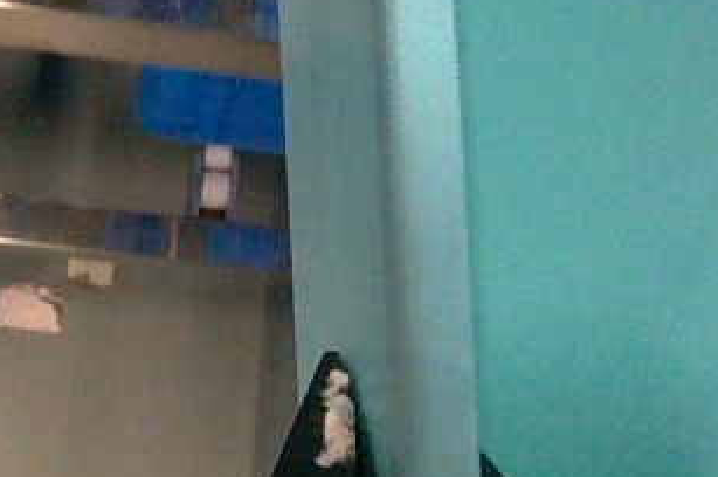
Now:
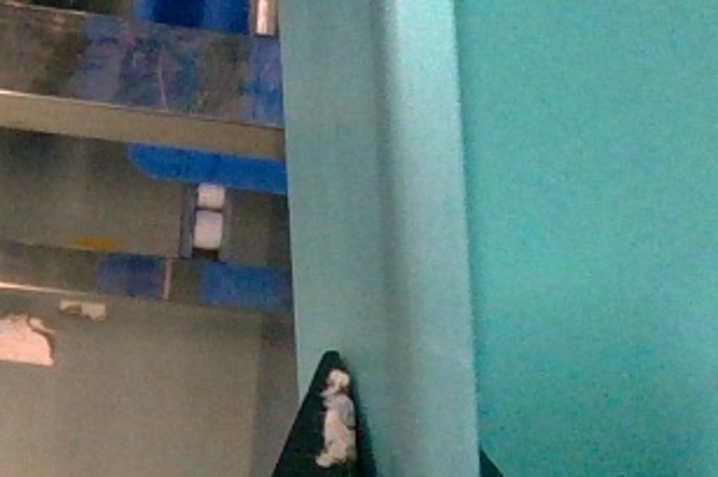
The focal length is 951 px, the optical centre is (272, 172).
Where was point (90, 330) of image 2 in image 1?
[97, 299]
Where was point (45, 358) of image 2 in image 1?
[53, 327]
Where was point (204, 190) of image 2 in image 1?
[211, 152]
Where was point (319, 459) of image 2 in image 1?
on the gripper
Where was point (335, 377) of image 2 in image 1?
on the gripper
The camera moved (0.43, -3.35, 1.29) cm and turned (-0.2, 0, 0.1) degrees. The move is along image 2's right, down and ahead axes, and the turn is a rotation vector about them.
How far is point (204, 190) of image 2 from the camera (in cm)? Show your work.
In image 1: (211, 152)
Lens distortion: small
Without the rotation = (211, 152) rotated by (0.2, 0, -0.1) degrees = (211, 149)
Shift in y = 149 − 190 = -41 px
Pixels from centre = 149 − 172 = -23 px
Depth = (focal length × move down − pixels from centre × move ahead) ÷ shift = (951 × (-3.35) − (-23) × 1.29) ÷ (-41) = (-3185.85 − (-29.67)) ÷ (-41) = -3156.18 ÷ (-41) = 77.0 cm
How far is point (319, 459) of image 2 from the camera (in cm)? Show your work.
In image 1: it moves with the camera, so can't triangulate
Estimated depth ≈ 7.8 cm
